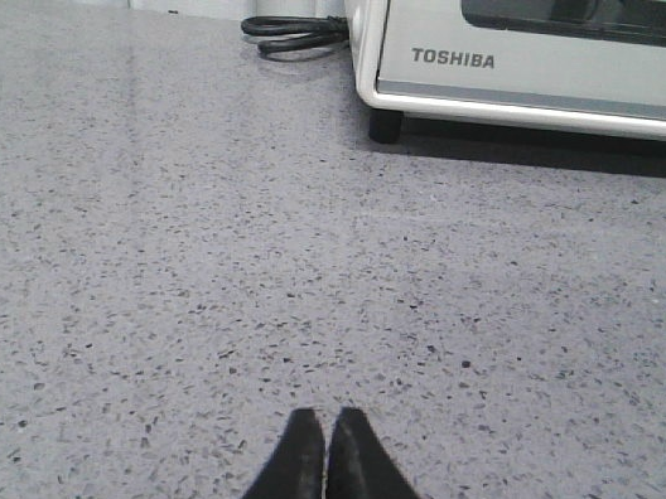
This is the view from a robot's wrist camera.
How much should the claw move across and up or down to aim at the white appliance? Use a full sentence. The gripper is lined up with the white appliance once it moves 144 millimeters to the right and 60 millimeters up.
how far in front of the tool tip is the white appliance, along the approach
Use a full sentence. Ignoring sideways offset, the white appliance is ahead of the fingertips along the approach axis by 212 millimeters.
